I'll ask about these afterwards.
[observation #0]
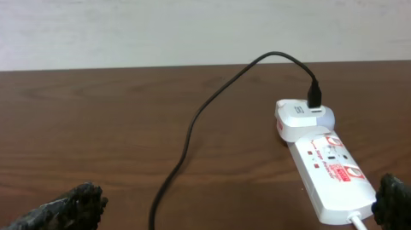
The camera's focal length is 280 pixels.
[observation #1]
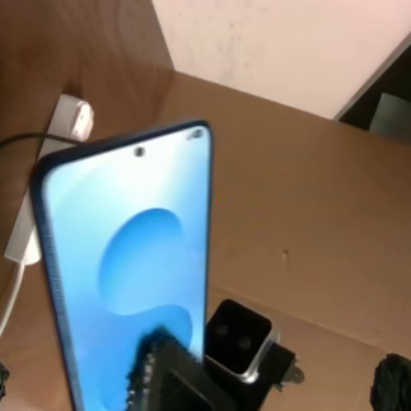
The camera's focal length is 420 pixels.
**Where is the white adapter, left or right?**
Left.

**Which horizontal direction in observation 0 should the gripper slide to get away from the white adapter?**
Left.

